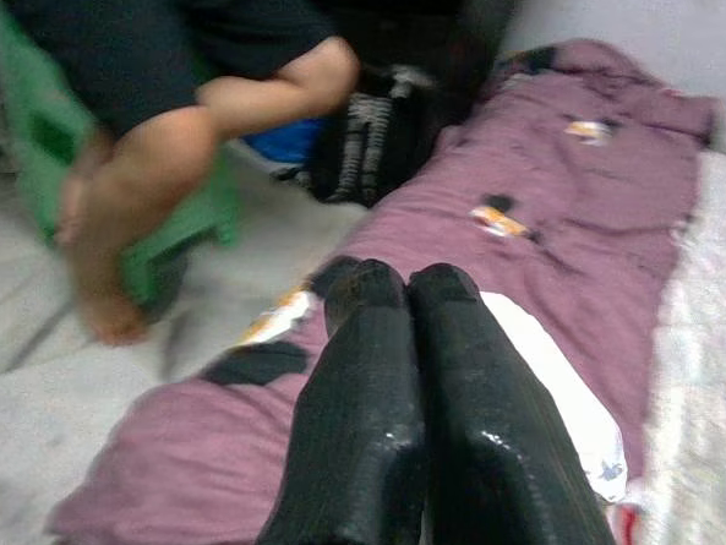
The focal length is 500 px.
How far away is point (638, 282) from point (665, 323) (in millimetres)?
65

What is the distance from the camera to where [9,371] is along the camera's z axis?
912 mm

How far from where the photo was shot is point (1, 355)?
0.931 m

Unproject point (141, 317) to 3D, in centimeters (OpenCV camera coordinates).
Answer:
(-42.7, 8.7, 96.1)

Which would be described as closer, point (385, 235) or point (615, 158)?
point (385, 235)

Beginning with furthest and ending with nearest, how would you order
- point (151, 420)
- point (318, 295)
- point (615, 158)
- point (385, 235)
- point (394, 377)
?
point (615, 158), point (385, 235), point (318, 295), point (151, 420), point (394, 377)

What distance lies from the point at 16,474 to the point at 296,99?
75.5 centimetres

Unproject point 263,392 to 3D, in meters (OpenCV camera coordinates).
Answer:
(-0.089, 0.107, 0.448)

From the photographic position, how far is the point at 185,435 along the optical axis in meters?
0.400

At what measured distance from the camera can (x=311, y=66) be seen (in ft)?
2.716

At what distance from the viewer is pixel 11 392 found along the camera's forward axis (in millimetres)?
887

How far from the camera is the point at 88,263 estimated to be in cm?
79.4

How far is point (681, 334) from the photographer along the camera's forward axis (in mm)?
656

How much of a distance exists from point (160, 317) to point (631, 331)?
2.743 feet

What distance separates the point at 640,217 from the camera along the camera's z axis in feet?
2.621

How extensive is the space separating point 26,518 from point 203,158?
24.11 inches

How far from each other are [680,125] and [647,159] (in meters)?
0.200

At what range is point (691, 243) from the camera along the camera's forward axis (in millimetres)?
829

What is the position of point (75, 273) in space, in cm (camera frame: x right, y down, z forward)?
(-47.2, 0.2, 81.7)

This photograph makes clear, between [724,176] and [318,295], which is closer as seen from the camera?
[318,295]

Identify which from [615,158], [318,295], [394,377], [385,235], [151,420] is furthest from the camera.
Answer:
[615,158]

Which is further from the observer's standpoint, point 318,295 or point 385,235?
point 385,235

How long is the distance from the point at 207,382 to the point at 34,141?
2.344 ft
